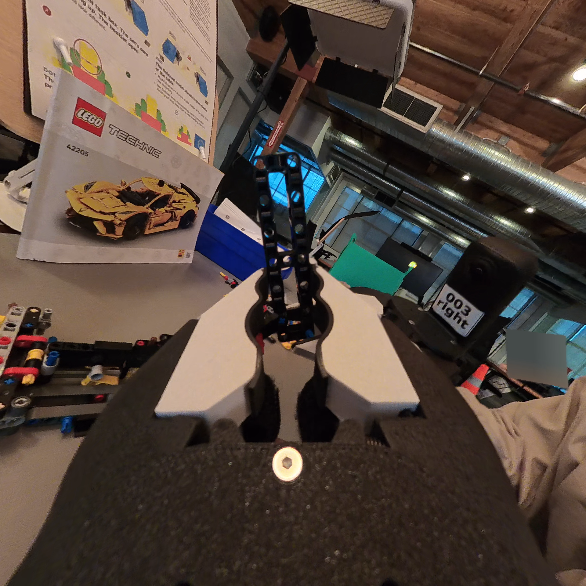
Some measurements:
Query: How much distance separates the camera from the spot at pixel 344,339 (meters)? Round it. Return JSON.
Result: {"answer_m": 0.09}
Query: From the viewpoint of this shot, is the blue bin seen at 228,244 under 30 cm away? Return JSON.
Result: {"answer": false}
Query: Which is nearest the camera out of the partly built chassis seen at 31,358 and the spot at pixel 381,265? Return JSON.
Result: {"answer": "partly built chassis seen at 31,358"}
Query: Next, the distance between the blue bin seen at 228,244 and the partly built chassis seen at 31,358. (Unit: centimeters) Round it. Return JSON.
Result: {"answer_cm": 45}
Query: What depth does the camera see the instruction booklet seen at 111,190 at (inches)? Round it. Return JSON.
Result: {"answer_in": 12}
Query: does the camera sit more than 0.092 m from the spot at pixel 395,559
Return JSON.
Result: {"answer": false}
